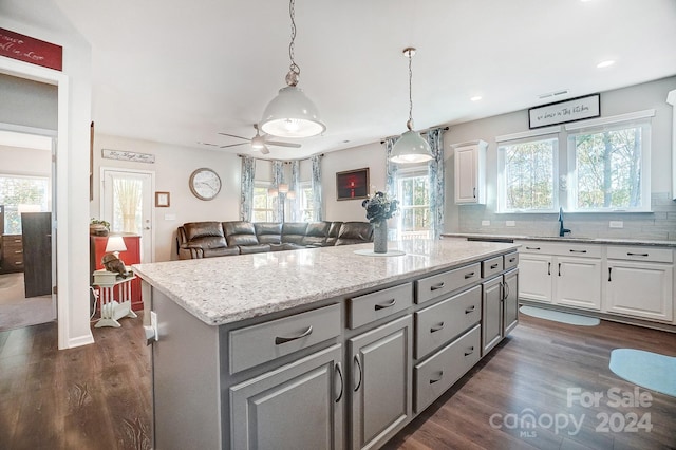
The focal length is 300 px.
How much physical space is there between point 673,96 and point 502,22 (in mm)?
2327

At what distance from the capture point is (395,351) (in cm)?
150

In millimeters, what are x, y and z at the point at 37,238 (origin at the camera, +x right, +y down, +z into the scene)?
(-4734, 208, 4734)

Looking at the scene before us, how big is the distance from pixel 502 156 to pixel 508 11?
2.78m

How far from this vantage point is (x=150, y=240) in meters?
6.24

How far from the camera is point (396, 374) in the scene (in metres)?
1.51

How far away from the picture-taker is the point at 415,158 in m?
2.86

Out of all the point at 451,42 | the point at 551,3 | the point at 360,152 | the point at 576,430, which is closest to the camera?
the point at 576,430

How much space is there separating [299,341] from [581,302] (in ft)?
13.1

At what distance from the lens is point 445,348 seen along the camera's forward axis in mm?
1889

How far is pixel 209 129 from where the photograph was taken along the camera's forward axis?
5465 millimetres

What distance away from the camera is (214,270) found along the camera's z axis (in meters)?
1.59

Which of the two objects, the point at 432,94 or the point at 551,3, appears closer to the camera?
the point at 551,3

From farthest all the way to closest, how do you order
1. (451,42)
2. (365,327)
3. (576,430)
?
(451,42) → (576,430) → (365,327)

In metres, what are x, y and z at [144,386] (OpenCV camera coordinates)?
(-1.40, 1.16, 2.17)

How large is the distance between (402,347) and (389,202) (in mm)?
1006

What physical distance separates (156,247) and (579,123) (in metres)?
7.63

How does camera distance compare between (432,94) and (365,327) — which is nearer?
(365,327)

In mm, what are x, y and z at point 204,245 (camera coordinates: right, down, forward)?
(-2765, 426, 6219)

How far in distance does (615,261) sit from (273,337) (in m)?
4.07

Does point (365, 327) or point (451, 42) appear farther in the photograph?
point (451, 42)

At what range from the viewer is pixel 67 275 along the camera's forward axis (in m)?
2.79

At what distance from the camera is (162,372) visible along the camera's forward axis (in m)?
1.35
